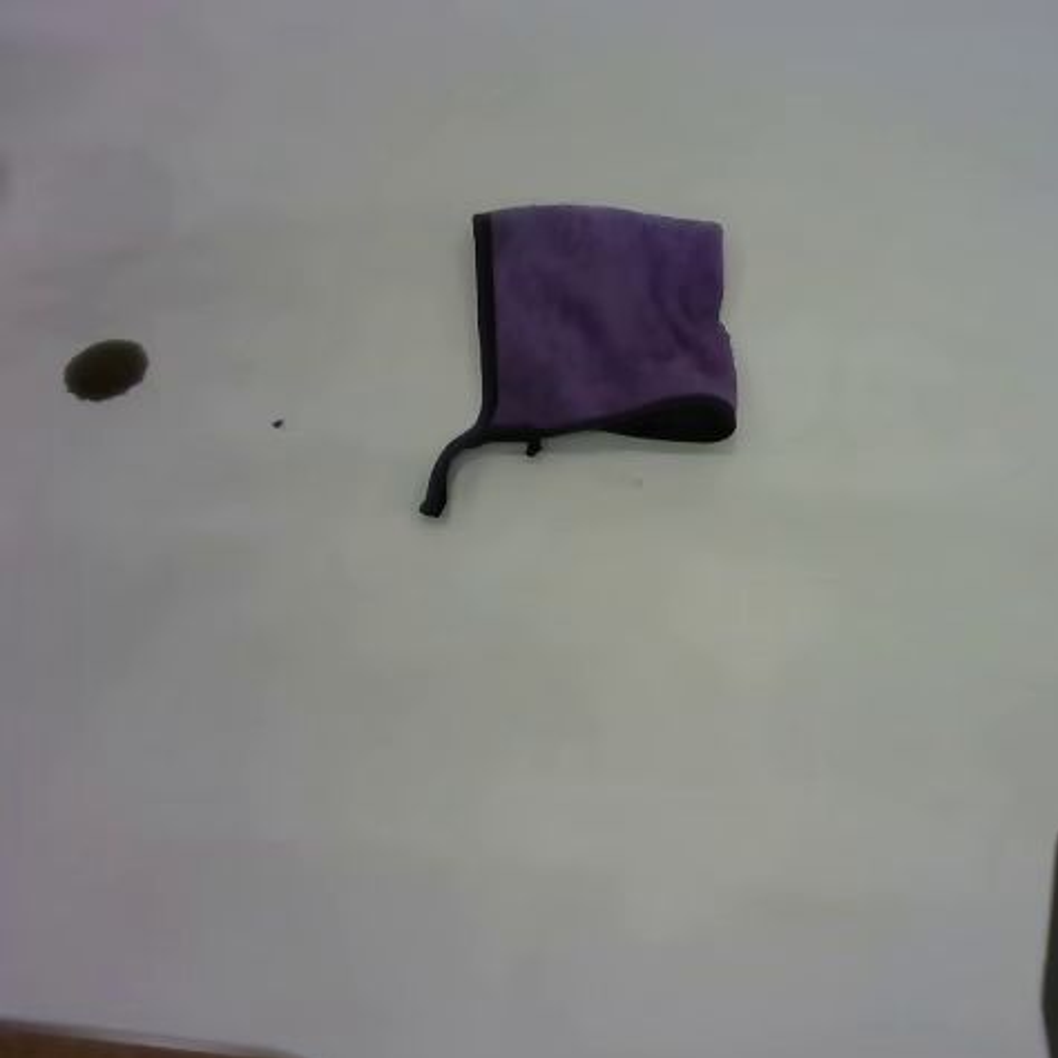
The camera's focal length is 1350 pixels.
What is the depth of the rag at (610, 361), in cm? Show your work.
Real span ~ 10.7 cm
Endpoints: (481, 361), (733, 361)
Span in the image = 733 - 481 = 252 px
Depth = focal length * real span / span in the image = 1350 * 10.7 / 252 = 57.3 cm
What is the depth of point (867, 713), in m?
0.508
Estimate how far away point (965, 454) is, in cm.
56.8
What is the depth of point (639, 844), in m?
0.480
